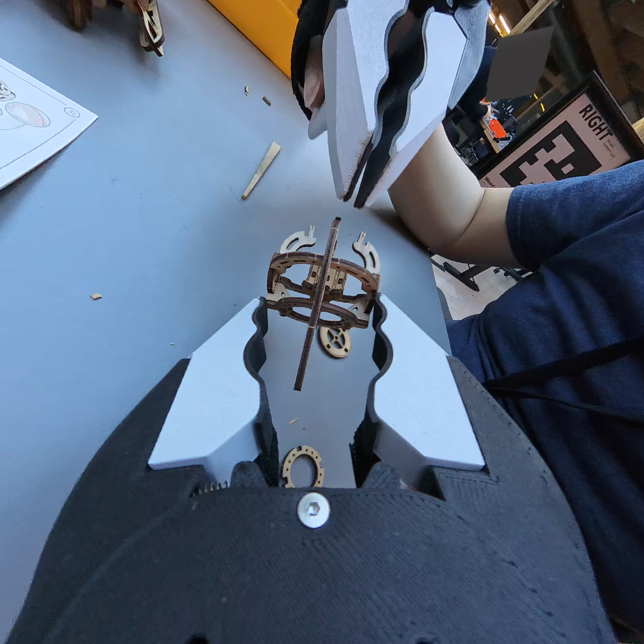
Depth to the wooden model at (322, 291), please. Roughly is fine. About 11cm
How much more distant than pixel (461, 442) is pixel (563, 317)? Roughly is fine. About 20cm
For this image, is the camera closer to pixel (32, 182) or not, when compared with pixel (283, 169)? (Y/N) Y
